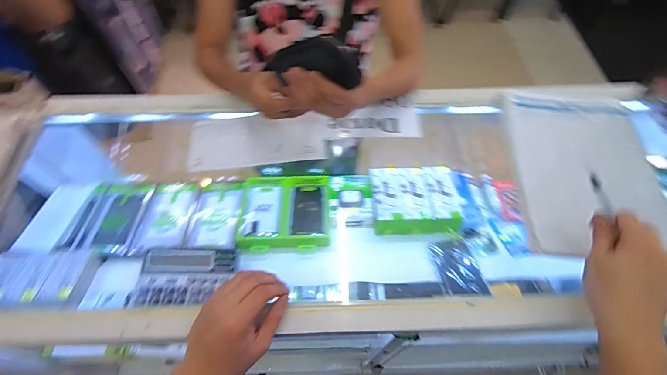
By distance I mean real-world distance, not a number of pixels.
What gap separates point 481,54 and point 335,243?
5.875ft

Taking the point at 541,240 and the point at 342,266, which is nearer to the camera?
the point at 541,240

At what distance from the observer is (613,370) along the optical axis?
1.138 feet

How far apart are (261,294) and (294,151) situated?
243mm

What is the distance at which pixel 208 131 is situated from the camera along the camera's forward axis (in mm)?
579

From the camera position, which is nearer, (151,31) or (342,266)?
(342,266)

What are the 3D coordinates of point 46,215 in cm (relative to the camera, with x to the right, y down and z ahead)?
(-62.4, 6.1, 75.4)

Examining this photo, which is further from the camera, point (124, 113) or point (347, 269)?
point (347, 269)

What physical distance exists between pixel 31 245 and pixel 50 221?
0.06 metres

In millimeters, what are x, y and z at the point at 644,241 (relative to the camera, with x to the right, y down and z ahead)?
(323, 56, 359)

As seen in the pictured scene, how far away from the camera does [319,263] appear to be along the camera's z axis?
74.1 centimetres

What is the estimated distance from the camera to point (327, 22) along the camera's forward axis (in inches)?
25.83

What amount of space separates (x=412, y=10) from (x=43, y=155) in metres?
0.84

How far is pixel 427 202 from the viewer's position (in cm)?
75.5

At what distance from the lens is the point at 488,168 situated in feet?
2.90

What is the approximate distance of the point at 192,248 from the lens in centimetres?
69.9

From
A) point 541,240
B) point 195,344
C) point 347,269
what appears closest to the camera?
point 195,344

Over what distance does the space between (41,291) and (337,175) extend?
619mm

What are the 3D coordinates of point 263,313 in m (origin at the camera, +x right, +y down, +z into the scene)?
(-0.082, 0.147, 0.404)

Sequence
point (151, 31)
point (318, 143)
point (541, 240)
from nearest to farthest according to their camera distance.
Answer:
1. point (541, 240)
2. point (318, 143)
3. point (151, 31)

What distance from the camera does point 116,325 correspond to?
1.366ft

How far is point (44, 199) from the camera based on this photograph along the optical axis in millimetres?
783

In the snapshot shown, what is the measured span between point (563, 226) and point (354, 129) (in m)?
0.33
